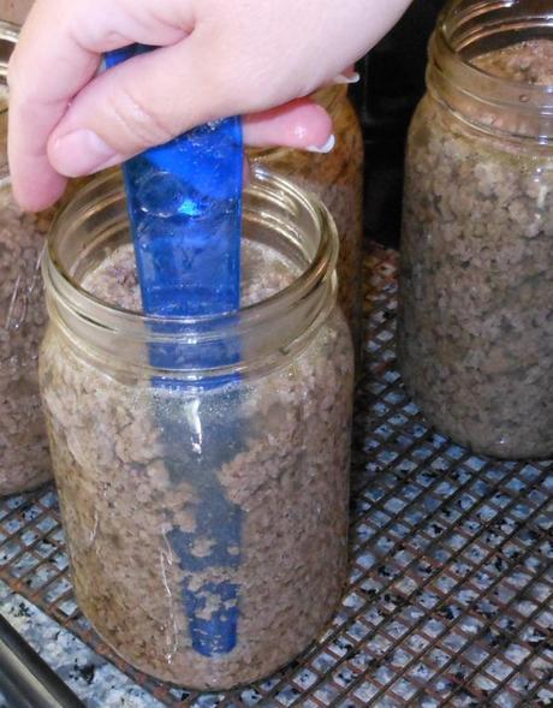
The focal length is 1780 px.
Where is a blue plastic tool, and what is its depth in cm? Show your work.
Location: (192, 285)
Edge pixels: (149, 49), (212, 655)
Size in pixels = sqrt((212 - 149)^2 + (655 - 49)^2) = 609 px
Physical size: about 17.4 cm
Depth = focal length * physical size / size in pixels = 1780 * 17.4 / 609 = 50.9 cm
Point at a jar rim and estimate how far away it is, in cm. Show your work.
Location: (206, 325)
Edge pixels: (45, 281), (333, 272)
Size in pixels = sqrt((333 - 45)^2 + (281 - 272)^2) = 288 px
Physical size: about 8.4 cm
Depth = focal length * physical size / size in pixels = 1780 * 8.4 / 288 = 51.9 cm
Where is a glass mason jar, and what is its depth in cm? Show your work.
Location: (202, 442)
Edge pixels: (116, 176), (216, 688)
Size in pixels = sqrt((216 - 116)^2 + (688 - 176)^2) = 522 px
Physical size: about 15.8 cm
Depth = focal length * physical size / size in pixels = 1780 * 15.8 / 522 = 53.9 cm
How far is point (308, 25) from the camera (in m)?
0.435
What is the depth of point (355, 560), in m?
0.617
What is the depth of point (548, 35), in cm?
64.0
